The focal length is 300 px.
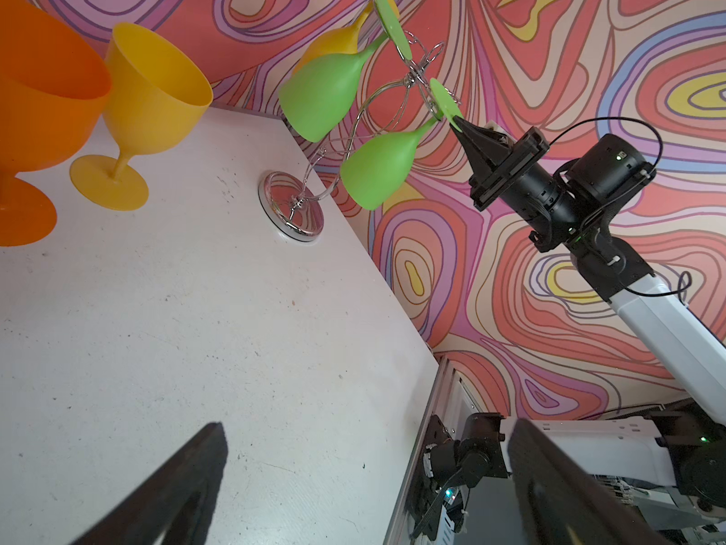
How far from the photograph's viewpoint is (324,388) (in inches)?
18.36

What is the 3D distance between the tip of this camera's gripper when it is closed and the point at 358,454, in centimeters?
41.3

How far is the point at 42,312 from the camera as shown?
0.883ft

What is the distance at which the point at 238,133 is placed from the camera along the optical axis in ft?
1.997

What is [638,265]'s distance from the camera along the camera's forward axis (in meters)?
0.355

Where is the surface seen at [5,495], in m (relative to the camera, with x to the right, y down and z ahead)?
(-0.247, 0.143, 0.213)

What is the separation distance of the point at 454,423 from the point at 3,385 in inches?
27.73

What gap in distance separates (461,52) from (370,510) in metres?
0.790

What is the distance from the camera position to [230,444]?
13.09 inches

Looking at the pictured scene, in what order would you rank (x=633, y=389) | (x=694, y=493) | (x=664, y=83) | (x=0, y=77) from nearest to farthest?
(x=0, y=77)
(x=694, y=493)
(x=664, y=83)
(x=633, y=389)

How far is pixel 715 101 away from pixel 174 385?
2.909 feet

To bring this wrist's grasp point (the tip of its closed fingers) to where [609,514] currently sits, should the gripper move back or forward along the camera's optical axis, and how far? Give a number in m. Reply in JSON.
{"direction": "back", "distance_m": 0.033}

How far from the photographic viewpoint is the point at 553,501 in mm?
75

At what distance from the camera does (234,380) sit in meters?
0.368

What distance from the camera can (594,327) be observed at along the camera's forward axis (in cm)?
66.4

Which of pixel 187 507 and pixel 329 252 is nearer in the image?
pixel 187 507

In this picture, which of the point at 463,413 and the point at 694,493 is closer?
the point at 694,493

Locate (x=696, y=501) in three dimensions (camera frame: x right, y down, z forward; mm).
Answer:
(383, 246, 353)

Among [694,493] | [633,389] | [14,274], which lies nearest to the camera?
[14,274]

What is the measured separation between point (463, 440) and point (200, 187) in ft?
1.811

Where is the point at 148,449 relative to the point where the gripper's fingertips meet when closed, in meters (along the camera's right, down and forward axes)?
(-0.195, 0.101, 0.185)

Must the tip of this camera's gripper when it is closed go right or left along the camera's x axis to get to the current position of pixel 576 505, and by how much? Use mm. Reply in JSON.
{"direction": "right", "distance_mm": 47}

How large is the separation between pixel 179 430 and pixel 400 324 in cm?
50.7

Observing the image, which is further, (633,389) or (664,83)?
(633,389)

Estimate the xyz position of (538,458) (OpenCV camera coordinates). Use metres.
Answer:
(0.046, 0.045, 0.080)

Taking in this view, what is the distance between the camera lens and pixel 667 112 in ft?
1.731

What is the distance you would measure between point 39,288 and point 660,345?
0.652m
